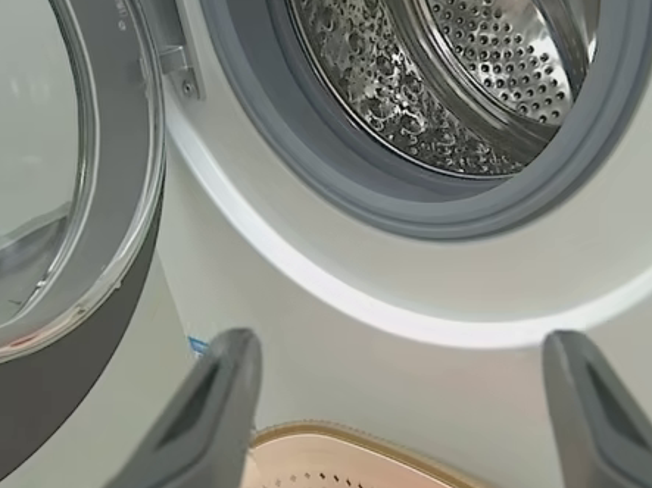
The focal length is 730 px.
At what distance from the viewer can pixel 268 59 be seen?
524 mm

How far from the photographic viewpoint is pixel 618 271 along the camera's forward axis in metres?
0.41

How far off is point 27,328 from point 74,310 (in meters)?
0.03

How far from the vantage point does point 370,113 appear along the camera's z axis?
51.7 centimetres

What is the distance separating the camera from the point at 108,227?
440 mm

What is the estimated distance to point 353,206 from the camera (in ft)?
1.76

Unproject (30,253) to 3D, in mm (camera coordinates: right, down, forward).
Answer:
(-164, 6, 407)

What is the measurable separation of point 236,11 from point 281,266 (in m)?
0.20

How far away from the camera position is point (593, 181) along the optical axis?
40.7cm

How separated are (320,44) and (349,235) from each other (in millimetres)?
142

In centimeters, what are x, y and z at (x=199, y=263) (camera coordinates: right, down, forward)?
(-11.6, 1.9, 66.2)

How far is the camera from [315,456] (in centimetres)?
59.4

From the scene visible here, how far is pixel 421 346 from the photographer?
531 millimetres

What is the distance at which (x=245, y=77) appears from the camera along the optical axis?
0.52 m

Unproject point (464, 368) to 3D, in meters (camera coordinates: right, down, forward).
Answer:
(0.099, 0.090, 0.514)

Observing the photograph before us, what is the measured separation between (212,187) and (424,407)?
0.25 metres

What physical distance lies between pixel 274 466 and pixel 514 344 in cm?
23.9
